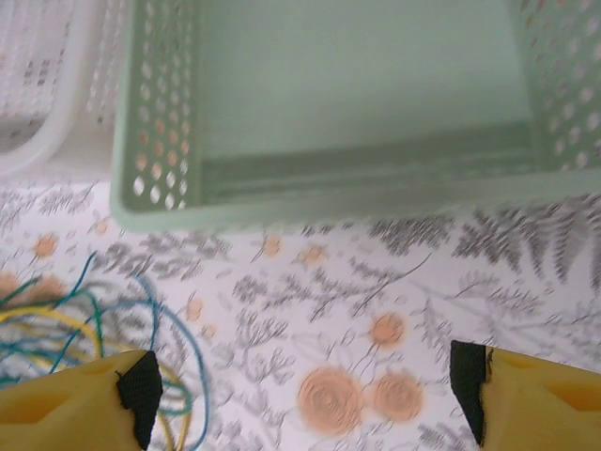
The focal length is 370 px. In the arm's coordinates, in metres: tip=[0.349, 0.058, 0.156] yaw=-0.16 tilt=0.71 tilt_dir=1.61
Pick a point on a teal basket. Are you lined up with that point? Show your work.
Teal basket: at (269, 113)
Where the gripper would land if it went straight down: (343, 338)
Offset right in the image ≈ -0.047 m
Offset up in the image ≈ 0.161 m
Image right, in the arm's axes = (cos(yaw), sin(yaw)) = (cos(-0.16), sin(-0.16)) = (0.987, -0.159)
Image up, in the arm's axes = (-sin(yaw), cos(yaw)) = (0.159, 0.987)
Move = offset right · image right + offset up · image up = -0.047 · (0.987, -0.159) + 0.161 · (0.159, 0.987) = (-0.021, 0.166) m
Target = tip + move = (0.349, 0.058) + (-0.021, 0.166) = (0.328, 0.224) m
Distance to move = √((-0.021)² + 0.166²) = 0.167 m
Lined up (within 0.02 m)? 0.167 ≥ 0.02, so no
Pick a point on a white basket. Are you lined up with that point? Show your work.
White basket: at (73, 105)
Where the gripper would land if it went straight down: (343, 338)
Offset right in the image ≈ -0.121 m
Offset up in the image ≈ 0.115 m
Image right, in the arm's axes = (cos(yaw), sin(yaw)) = (cos(-0.16), sin(-0.16)) = (0.987, -0.159)
Image up, in the arm's axes = (-sin(yaw), cos(yaw)) = (0.159, 0.987)
Move = offset right · image right + offset up · image up = -0.121 · (0.987, -0.159) + 0.115 · (0.159, 0.987) = (-0.101, 0.133) m
Target = tip + move = (0.349, 0.058) + (-0.101, 0.133) = (0.248, 0.191) m
Distance to move = √((-0.101)² + 0.133²) = 0.167 m
Lined up (within 0.02 m)? 0.167 ≥ 0.02, so no
